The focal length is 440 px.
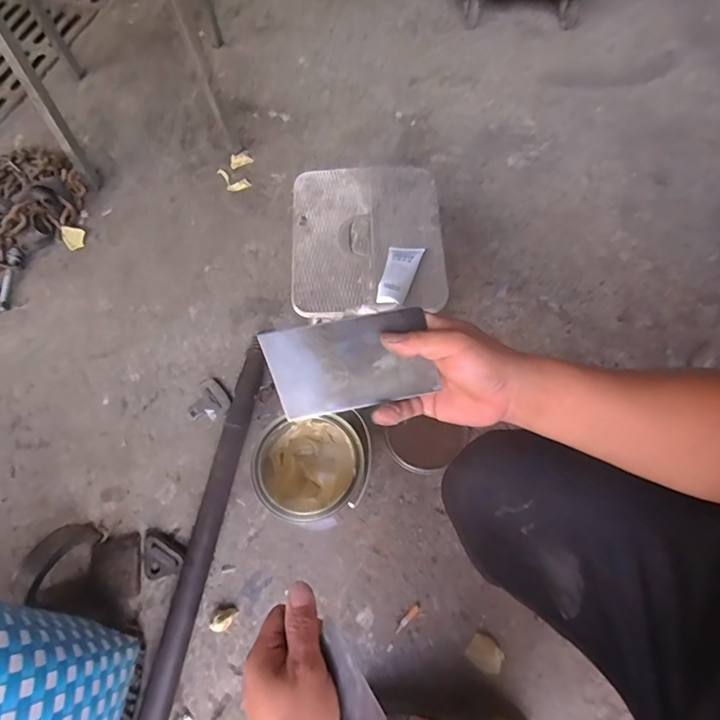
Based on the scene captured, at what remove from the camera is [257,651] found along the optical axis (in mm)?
310

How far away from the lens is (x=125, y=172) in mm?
1068

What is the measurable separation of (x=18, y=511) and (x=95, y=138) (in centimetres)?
90.3

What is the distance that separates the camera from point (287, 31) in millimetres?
1298

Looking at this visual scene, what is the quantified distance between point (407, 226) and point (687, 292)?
2.266ft

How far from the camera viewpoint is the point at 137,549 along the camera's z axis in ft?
2.371

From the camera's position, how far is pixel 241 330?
896 mm

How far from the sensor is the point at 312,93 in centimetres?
116.9

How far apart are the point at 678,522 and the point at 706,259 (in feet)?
2.862

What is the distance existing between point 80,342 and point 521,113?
1133mm

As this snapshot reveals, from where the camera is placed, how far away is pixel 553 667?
26.06 inches

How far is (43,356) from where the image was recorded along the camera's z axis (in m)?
0.868

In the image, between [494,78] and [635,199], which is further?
[494,78]

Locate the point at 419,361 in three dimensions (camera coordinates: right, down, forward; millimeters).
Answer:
(48, 1, 362)

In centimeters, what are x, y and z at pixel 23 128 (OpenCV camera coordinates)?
(-86.9, -59.8, 114.8)

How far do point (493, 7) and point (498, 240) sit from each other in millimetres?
789

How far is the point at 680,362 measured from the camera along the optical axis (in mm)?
861

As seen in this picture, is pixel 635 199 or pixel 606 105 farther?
pixel 606 105

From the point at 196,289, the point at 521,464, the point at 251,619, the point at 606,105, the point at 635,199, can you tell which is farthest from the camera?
the point at 606,105

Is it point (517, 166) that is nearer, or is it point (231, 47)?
point (517, 166)

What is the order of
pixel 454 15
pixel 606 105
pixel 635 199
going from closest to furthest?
pixel 635 199 < pixel 606 105 < pixel 454 15

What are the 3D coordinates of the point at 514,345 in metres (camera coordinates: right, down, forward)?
(0.316, -0.029, 0.909)

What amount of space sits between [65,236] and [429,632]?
103.5 centimetres
